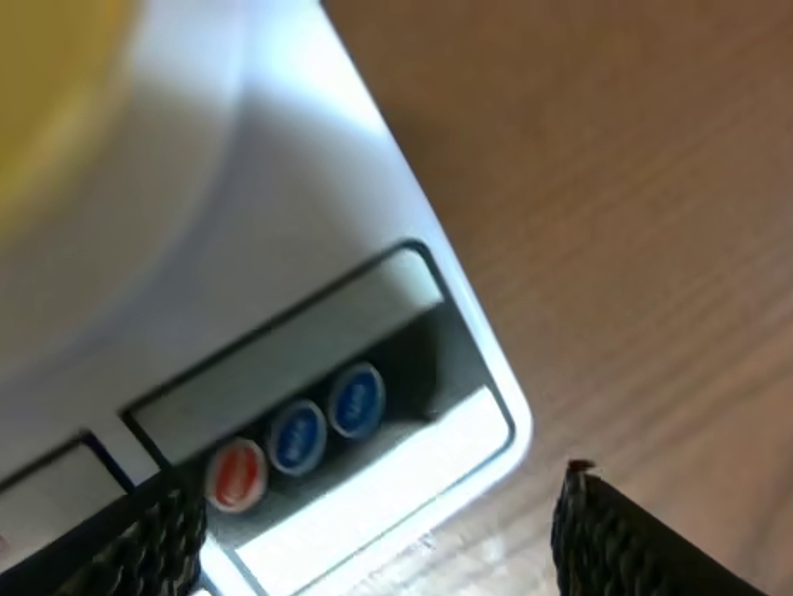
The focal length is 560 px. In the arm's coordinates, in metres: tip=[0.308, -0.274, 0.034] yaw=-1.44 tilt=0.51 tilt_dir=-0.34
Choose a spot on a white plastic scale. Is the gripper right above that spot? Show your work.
White plastic scale: pixel (162, 318)
Going straight down, the gripper lands at: (352, 466)
Error right in the picture ≈ -0.037 m
Error up in the picture ≈ 0.031 m
Picture right, in the arm's axes = (cos(yaw), sin(yaw)) = (cos(-1.44), sin(-1.44)) = (0.130, -0.991)
Picture up, in the arm's axes = (-sin(yaw), cos(yaw)) = (0.991, 0.130)
Move = error right × picture right + error up × picture up = -0.037 × (0.130, -0.991) + 0.031 × (0.991, 0.130) = (0.026, 0.041) m
New position = tip + move = (0.308, -0.274) + (0.026, 0.041) = (0.334, -0.233) m
Length of the move = √(0.026² + 0.041²) = 0.049 m
Lined up (within 0.02 m)? 0.049 ≥ 0.02, so no
